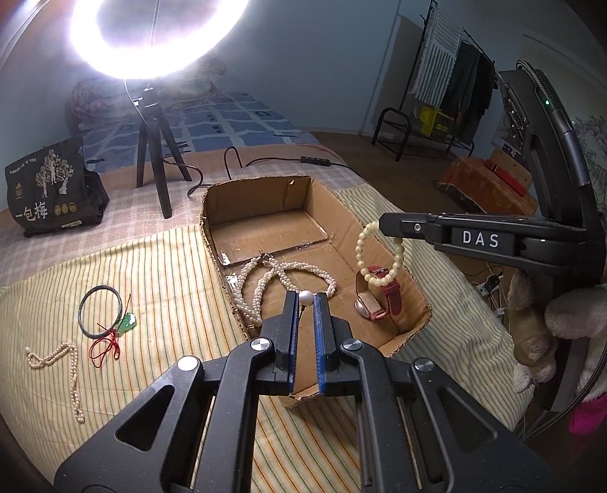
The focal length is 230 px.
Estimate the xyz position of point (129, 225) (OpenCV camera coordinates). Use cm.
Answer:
(-26.6, -2.0, 28.4)

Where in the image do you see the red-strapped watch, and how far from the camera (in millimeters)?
(391, 300), 210 millimeters

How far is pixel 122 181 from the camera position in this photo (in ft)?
1.190

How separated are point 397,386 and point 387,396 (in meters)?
0.013

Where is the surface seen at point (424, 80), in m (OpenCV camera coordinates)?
(0.975, -1.283, 1.378)

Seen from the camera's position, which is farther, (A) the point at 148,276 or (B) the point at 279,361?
(A) the point at 148,276

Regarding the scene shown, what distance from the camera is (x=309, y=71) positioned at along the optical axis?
1424 mm

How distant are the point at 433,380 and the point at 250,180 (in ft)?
0.983

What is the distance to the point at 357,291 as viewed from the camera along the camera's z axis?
0.261m

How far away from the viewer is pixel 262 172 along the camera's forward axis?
0.455 metres

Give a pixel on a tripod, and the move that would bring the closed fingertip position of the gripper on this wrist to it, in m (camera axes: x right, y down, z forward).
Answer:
(152, 152), offset (-0.227, -0.165, 0.150)

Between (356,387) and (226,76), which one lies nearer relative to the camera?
(356,387)

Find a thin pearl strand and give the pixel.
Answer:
(57, 357)

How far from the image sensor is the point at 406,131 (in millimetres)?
1552

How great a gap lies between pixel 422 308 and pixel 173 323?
256mm

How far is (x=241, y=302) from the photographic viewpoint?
20.8 centimetres

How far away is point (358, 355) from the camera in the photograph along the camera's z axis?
73mm

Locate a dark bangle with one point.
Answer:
[99, 311]

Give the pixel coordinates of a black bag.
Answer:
(49, 190)

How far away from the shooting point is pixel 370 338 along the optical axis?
0.753 feet

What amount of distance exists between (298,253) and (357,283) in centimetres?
8.7

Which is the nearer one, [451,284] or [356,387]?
[356,387]

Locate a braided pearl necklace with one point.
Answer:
(262,281)
